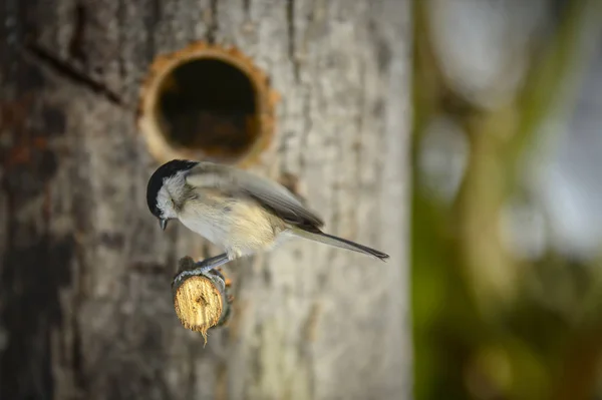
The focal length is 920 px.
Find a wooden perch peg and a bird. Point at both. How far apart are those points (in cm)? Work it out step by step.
Wooden perch peg: at (201, 298), depth ≈ 40.9 cm
Bird: at (235, 210), depth ≈ 41.5 cm
Offset across the image ≈ 4.2 cm
Depth offset = 41.5 − 40.9 = 0.6 cm
Distance = √(offset across the image² + depth offset²) = √(4.2² + 0.6²) = 4.2 cm
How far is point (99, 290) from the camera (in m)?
0.50
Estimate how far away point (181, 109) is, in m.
0.54
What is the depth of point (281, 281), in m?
0.51
